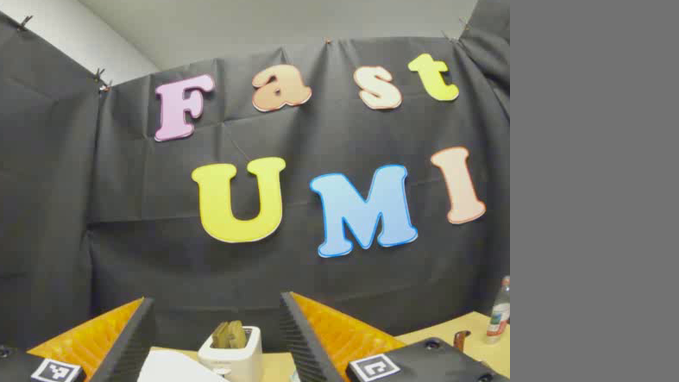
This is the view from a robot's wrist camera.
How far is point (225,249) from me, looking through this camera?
About 38.6 inches
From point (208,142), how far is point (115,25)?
About 93.7 inches
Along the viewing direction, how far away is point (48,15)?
About 50.0 inches
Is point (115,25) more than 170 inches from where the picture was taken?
Nope
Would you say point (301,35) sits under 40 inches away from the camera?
Nope
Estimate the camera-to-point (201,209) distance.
About 40.9 inches
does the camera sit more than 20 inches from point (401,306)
Yep
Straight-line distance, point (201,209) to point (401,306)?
About 33.9 inches
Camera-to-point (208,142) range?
About 44.6 inches
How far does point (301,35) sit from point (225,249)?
About 108.8 inches
